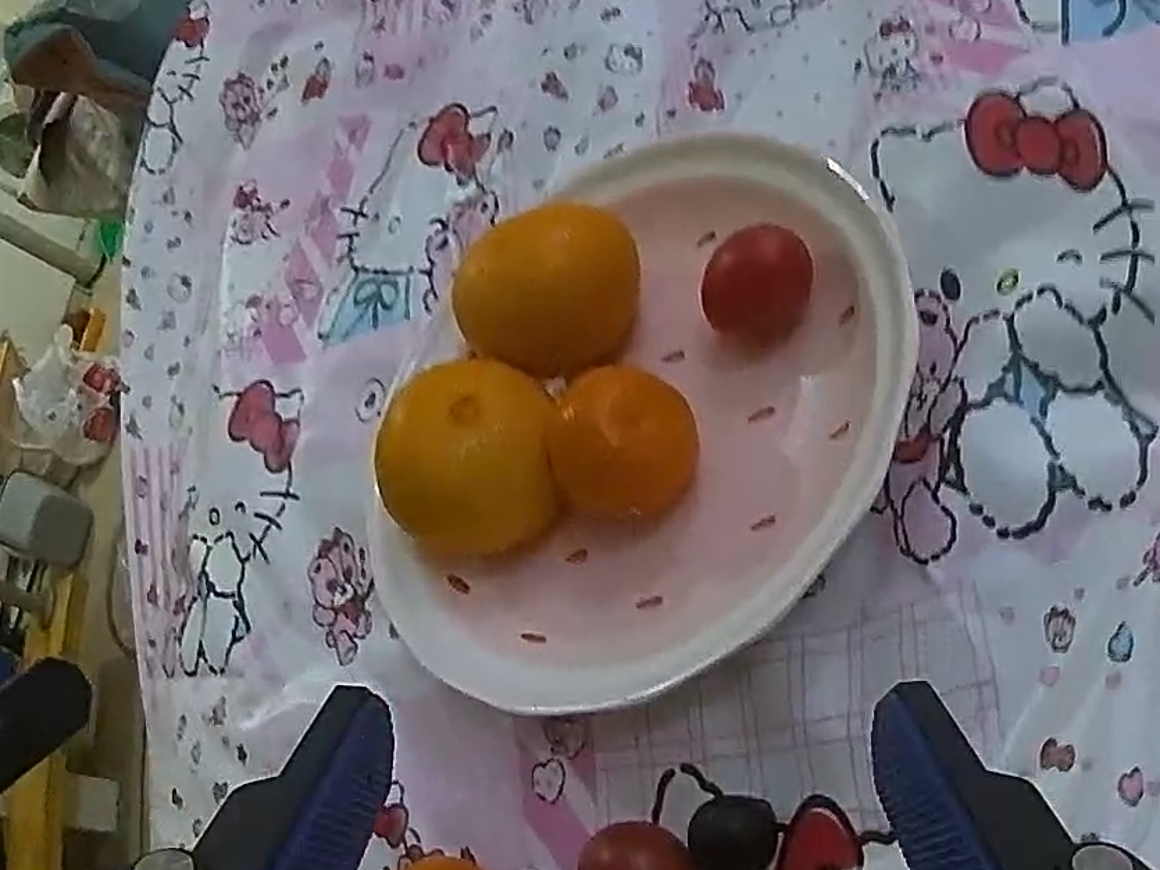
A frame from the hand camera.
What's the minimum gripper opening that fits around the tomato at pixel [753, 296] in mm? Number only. 32
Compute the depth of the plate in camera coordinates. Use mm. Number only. 251
